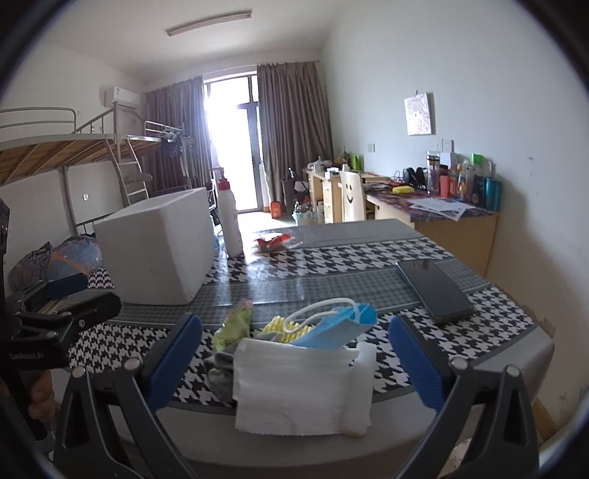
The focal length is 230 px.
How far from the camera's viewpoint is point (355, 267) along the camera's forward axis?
41.8 cm

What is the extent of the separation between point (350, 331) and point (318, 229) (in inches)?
18.40

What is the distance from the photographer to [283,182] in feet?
11.326

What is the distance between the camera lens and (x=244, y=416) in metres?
0.133

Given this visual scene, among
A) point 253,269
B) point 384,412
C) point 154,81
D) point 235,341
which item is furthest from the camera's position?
point 154,81

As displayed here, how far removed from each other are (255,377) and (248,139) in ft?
13.622

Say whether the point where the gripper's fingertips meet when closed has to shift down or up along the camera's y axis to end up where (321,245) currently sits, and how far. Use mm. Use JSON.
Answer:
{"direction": "up", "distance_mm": 50}

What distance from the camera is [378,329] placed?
265 mm

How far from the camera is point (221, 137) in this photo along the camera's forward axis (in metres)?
3.558

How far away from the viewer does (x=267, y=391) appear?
0.152 metres

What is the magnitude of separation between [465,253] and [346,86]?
267.6 centimetres

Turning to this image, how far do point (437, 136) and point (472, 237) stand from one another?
0.775m

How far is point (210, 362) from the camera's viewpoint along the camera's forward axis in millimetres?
202

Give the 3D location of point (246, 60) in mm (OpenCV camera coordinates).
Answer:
(-867, -3406, 2893)

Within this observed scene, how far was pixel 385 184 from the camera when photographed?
1.341 metres

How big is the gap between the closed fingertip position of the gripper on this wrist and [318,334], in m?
0.079

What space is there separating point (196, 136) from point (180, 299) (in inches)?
155.42

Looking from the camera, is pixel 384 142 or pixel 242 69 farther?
pixel 242 69

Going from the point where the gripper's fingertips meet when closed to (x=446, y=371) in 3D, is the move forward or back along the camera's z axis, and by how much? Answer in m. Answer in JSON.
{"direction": "back", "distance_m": 0.069}

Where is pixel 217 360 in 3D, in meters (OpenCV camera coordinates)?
(-0.077, 0.107, 0.193)

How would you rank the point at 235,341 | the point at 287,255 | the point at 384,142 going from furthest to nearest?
1. the point at 384,142
2. the point at 287,255
3. the point at 235,341

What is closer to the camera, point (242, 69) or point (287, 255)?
point (287, 255)

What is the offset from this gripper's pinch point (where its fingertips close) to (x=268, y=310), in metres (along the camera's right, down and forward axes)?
(-0.040, 0.051, 0.193)

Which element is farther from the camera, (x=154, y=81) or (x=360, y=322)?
(x=154, y=81)

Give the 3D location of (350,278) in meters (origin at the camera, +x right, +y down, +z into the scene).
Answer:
(0.096, 0.048, 0.384)

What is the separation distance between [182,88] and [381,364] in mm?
4631

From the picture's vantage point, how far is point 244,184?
12.954 ft
